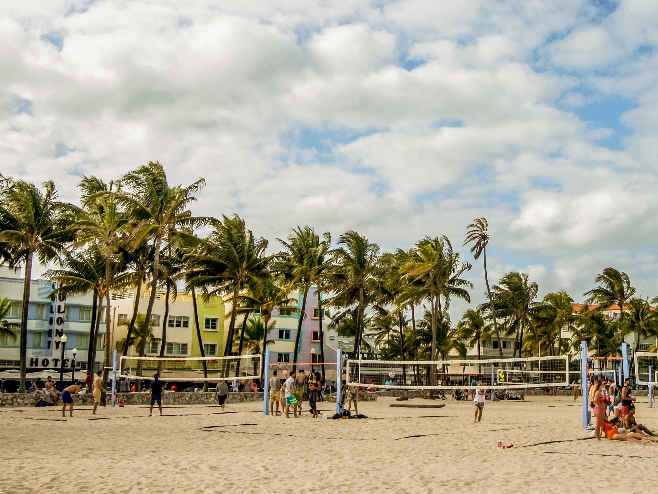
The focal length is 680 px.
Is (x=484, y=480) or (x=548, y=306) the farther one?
(x=548, y=306)

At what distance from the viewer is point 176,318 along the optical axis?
57.1 meters

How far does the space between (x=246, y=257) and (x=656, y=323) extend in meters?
41.3

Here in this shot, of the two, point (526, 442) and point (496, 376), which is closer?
point (526, 442)

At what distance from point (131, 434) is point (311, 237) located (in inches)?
1073

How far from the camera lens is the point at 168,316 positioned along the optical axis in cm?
5547

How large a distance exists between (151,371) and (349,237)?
22509 mm

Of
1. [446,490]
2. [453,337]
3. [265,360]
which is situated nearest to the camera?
[446,490]

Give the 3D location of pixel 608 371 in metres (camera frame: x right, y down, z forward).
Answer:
(11.17, 4.98, 27.43)

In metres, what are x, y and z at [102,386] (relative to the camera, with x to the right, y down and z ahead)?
(-8.47, 5.19, 25.48)

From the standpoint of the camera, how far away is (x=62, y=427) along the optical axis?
17842 millimetres

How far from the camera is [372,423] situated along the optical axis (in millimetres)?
19325

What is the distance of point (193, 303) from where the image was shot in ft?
168

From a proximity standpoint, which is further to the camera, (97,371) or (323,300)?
(97,371)

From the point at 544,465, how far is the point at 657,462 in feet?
6.43

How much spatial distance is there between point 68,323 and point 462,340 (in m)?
36.5

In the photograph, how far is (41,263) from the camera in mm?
33245

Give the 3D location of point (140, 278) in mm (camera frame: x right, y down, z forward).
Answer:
(-9771, 1638, 35348)

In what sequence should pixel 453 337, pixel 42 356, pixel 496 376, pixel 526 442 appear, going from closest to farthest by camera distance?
pixel 526 442, pixel 496 376, pixel 42 356, pixel 453 337

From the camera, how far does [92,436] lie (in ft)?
50.7

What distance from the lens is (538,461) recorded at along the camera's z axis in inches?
459

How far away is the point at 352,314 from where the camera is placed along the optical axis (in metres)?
48.5

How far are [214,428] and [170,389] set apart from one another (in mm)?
26760
